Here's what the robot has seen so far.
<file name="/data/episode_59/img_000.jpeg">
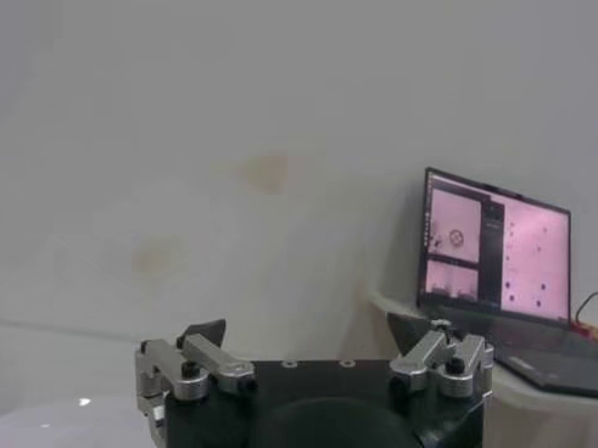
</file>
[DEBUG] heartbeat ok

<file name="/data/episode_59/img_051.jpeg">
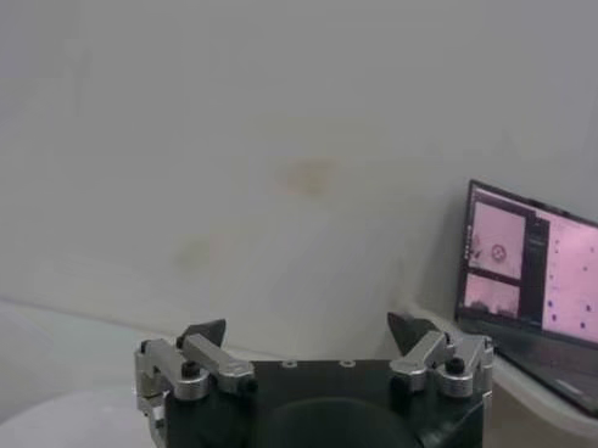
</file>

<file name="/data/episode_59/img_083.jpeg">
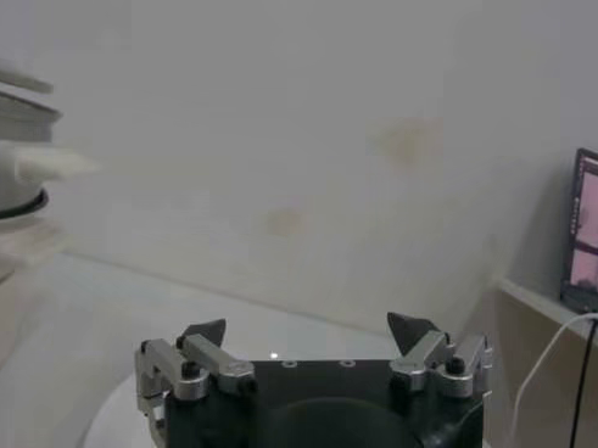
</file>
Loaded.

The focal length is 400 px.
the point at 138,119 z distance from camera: 23.6 inches.
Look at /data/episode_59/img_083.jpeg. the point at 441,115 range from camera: 25.9 inches.
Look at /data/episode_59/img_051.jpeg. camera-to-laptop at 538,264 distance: 29.0 inches.
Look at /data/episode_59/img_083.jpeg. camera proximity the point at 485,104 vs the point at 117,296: The point at 117,296.
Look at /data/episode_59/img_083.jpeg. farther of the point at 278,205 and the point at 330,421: The point at 278,205.
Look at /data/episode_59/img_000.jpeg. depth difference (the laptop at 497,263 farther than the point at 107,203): 5.3 inches.
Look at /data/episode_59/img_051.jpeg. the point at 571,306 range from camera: 29.1 inches.
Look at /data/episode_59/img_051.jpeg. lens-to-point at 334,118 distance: 27.0 inches.
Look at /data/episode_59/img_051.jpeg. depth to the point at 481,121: 29.4 inches.
